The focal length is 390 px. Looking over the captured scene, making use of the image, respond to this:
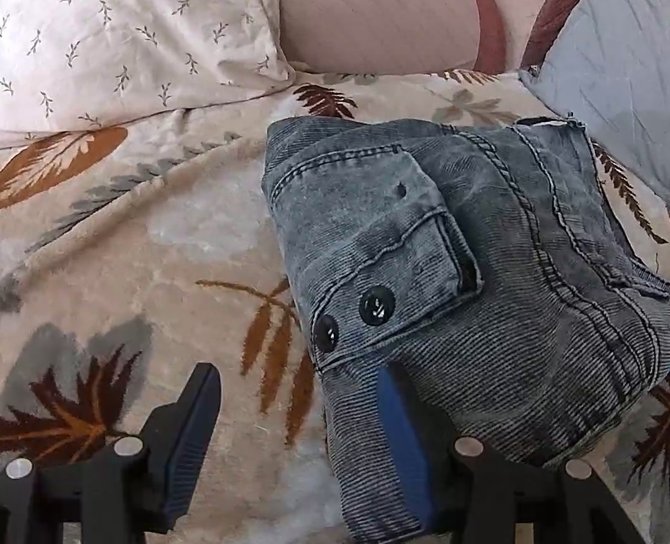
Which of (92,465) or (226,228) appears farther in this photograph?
(226,228)

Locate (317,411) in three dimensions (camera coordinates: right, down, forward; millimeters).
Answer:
(-8, 66, 174)

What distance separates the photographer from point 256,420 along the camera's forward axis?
16.5cm

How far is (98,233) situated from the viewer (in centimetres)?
21.8

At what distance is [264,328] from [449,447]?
0.460 ft

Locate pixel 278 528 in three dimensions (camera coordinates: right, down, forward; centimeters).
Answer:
(-2.1, 10.5, 13.2)

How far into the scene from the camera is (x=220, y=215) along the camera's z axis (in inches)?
9.84

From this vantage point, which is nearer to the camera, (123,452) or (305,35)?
(123,452)

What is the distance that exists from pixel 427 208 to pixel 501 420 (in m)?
0.082

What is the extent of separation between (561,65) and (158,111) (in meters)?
0.596

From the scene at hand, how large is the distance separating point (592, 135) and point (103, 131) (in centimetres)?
65.1

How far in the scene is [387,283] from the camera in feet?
0.463

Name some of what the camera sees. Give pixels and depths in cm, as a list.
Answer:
- white sprig-print pillow (116,9): 25.1 cm
- folded pants (462,273): 13.1 cm
- pink padded headboard (368,9): 43.9 cm
- plush cream blanket (116,279): 20.2 cm

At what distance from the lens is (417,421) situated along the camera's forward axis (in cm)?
8.8

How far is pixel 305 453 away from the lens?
158mm

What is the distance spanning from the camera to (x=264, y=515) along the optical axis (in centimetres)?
13.4

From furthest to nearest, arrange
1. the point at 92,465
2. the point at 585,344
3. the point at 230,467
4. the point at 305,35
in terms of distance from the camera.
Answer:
the point at 305,35 → the point at 230,467 → the point at 585,344 → the point at 92,465

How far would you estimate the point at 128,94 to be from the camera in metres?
0.300
